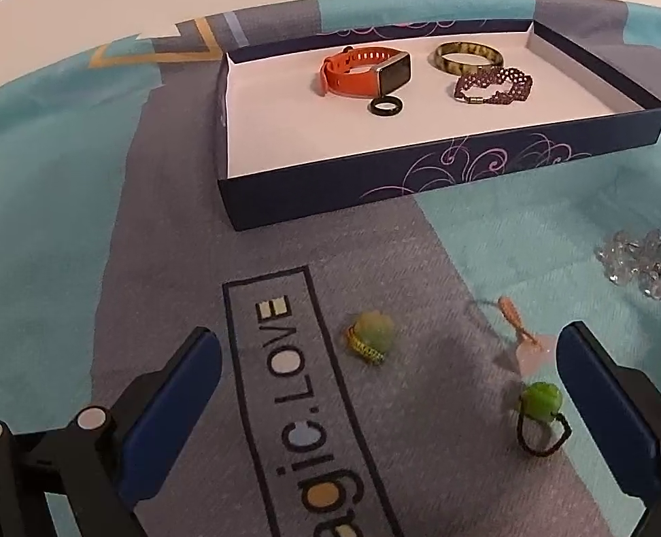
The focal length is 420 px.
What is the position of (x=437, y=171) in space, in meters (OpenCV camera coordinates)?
(0.051, -0.046, 0.191)

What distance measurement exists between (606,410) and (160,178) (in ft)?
0.777

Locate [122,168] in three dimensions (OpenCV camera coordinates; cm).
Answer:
(-13.6, -5.9, 24.1)

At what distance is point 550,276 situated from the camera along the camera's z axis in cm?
15.8

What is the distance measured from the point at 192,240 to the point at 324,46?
0.645 feet

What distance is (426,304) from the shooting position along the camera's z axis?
15.9cm

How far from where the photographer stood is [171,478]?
120 millimetres

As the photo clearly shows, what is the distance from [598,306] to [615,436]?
93mm

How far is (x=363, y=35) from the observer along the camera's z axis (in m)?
0.291

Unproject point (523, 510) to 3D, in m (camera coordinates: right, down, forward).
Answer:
(0.055, 0.076, 0.102)

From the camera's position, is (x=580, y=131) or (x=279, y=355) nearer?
(x=279, y=355)

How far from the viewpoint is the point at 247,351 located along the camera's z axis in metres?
0.152

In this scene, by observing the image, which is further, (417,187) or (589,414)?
(417,187)

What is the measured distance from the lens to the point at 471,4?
33.9 cm

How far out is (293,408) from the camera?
136mm

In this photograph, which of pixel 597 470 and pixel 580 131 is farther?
pixel 580 131

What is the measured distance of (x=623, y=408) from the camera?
0.220ft

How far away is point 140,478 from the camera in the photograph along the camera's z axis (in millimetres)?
68

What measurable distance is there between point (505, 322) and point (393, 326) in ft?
0.142

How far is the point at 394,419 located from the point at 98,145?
0.891ft

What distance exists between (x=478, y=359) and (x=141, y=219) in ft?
0.577

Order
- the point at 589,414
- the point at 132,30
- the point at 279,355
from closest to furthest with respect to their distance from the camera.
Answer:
the point at 589,414
the point at 279,355
the point at 132,30

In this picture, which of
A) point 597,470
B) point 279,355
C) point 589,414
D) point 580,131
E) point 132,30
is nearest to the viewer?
point 589,414
